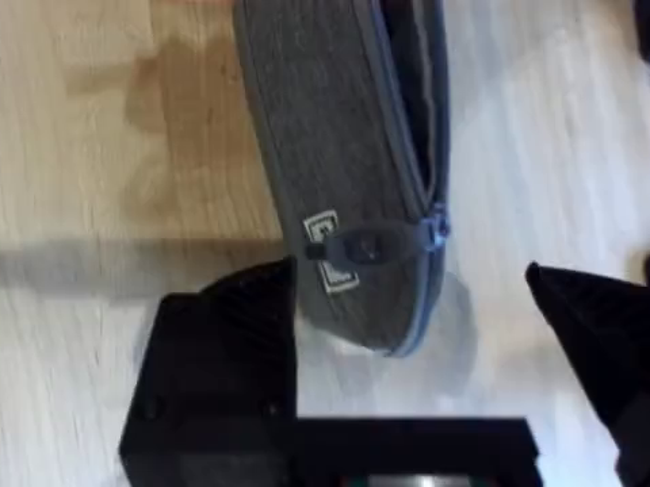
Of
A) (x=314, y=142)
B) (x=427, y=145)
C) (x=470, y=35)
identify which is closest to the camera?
(x=427, y=145)

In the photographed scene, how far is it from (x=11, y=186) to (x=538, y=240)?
0.982ft

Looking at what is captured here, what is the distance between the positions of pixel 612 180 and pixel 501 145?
84mm

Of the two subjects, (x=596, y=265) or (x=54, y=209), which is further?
(x=596, y=265)

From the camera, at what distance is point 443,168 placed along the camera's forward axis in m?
0.20

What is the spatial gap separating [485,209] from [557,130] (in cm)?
7.7

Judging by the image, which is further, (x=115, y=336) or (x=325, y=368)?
(x=325, y=368)

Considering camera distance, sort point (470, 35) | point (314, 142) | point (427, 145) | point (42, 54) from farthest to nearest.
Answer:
1. point (470, 35)
2. point (42, 54)
3. point (314, 142)
4. point (427, 145)

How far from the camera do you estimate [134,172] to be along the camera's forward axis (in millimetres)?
253

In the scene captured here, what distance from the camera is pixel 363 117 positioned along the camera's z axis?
0.646 feet

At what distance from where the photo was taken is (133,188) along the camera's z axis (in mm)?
251

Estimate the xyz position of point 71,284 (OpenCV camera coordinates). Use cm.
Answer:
(-12.6, 2.0, 23.8)

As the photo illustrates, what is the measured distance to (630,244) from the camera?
0.33m

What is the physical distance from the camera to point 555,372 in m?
0.31

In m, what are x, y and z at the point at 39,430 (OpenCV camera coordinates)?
(-0.135, 0.089, 0.227)

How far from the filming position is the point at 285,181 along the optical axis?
245 millimetres

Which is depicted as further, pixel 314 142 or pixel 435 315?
pixel 435 315

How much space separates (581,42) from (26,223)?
14.13 inches

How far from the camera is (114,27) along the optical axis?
259mm

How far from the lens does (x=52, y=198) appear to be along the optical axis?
240 millimetres

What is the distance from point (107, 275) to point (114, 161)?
5.9cm

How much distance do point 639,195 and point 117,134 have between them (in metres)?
0.33

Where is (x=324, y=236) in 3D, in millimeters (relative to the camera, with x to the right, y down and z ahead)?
(0, -3, 232)
